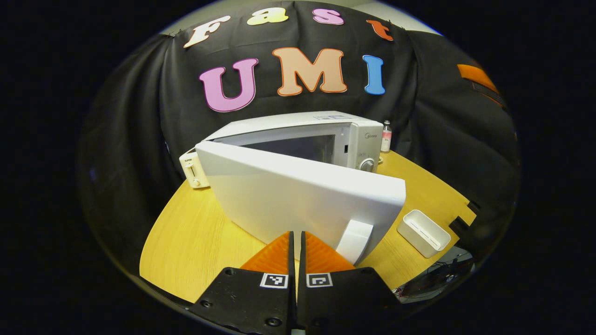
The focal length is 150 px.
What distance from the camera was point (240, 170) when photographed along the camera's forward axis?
172 millimetres

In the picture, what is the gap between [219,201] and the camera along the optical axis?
297 mm

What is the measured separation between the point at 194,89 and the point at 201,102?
10.2cm

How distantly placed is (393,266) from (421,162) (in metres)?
0.946

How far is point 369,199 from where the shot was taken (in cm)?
10.1

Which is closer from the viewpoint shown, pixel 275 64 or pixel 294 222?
pixel 294 222

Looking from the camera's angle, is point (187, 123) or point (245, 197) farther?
point (187, 123)

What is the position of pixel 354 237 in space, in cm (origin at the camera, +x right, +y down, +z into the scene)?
(4.6, 6.2, 10.5)

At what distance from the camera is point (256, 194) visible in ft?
0.586

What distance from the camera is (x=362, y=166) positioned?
321 millimetres

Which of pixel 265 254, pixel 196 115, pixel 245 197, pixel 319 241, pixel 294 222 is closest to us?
pixel 265 254

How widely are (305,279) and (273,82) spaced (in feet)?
2.392

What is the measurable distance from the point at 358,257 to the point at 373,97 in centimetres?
85.1

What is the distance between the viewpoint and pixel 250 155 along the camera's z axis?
16.3cm

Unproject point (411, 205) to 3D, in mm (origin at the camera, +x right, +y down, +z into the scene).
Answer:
(339, 115, 339)

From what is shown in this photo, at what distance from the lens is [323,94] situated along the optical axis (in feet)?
2.022

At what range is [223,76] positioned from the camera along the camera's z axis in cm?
49.3

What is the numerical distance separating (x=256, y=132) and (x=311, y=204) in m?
0.191

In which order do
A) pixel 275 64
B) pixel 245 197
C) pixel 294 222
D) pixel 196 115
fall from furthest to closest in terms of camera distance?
pixel 196 115, pixel 275 64, pixel 245 197, pixel 294 222

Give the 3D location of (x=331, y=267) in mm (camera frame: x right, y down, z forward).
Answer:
(23, 75, 81)

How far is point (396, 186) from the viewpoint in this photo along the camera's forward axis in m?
0.099

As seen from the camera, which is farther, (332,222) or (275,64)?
(275,64)

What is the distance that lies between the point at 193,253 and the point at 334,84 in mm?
895
